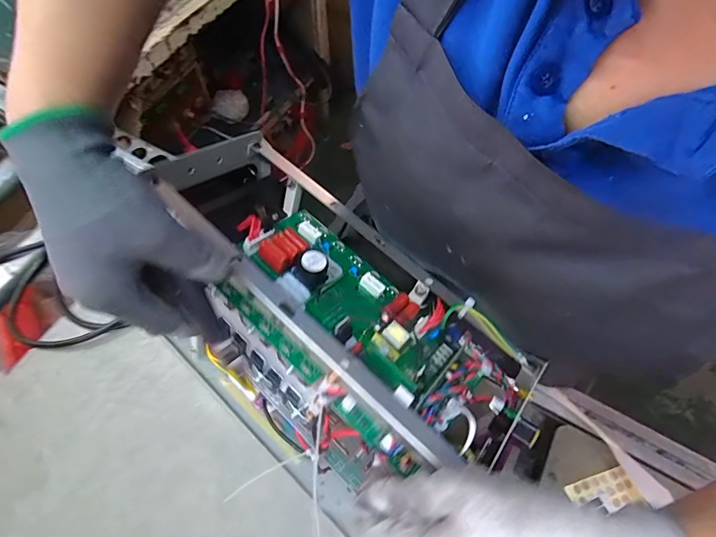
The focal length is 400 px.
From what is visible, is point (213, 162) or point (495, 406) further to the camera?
point (213, 162)

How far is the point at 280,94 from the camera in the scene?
1.224m

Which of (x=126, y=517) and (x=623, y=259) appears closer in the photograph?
(x=623, y=259)

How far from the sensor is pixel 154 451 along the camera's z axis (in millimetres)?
476

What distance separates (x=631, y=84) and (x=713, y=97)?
0.030 meters

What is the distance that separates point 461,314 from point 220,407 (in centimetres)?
33.2

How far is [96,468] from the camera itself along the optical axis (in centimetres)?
46.9

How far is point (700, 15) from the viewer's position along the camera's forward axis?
0.506 feet

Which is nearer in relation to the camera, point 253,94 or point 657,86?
point 657,86

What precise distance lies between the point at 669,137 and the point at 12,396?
0.682 metres

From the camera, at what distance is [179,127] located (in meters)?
1.148

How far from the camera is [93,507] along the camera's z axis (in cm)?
45.2

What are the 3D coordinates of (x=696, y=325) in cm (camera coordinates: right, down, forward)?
(17.5, 2.9, 20.5)

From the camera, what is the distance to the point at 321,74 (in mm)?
1429

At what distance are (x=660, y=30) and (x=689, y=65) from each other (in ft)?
0.062

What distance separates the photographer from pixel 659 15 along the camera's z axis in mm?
161

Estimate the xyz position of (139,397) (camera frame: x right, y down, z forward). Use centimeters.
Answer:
(-27.4, 16.2, 49.8)

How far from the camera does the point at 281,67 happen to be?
3.836 ft

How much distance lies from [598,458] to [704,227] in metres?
0.413

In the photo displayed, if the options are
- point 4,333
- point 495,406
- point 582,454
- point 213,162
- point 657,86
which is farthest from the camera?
point 4,333

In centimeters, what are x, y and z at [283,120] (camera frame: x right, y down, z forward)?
(-27.2, -54.2, 145.4)

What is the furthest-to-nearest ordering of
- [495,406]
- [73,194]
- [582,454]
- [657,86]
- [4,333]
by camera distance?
[4,333] > [582,454] > [495,406] > [73,194] > [657,86]

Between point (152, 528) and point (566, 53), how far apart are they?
1.866 ft
